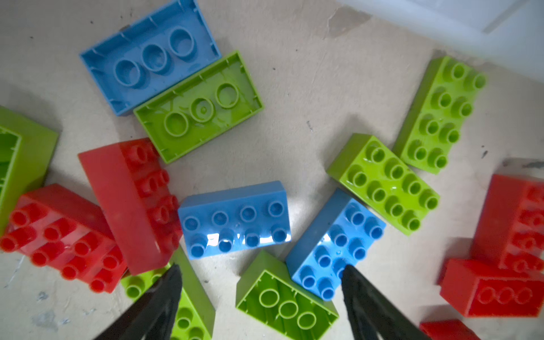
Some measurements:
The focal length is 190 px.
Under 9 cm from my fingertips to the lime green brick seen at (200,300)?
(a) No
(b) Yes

(b) Yes

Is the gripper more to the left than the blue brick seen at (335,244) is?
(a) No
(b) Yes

(b) Yes

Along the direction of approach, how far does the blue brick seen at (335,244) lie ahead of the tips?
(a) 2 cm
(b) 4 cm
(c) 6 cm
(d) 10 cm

(a) 2 cm

